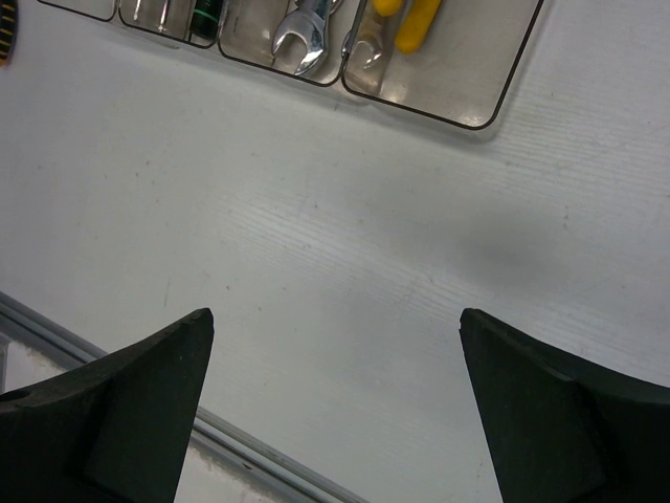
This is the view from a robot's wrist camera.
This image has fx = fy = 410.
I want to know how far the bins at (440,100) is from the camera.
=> 9.7 inches
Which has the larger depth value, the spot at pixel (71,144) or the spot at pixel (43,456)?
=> the spot at pixel (71,144)
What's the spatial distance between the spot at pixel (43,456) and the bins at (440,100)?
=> 9.6 inches
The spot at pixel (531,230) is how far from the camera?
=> 9.4 inches
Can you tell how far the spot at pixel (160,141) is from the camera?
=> 12.8 inches
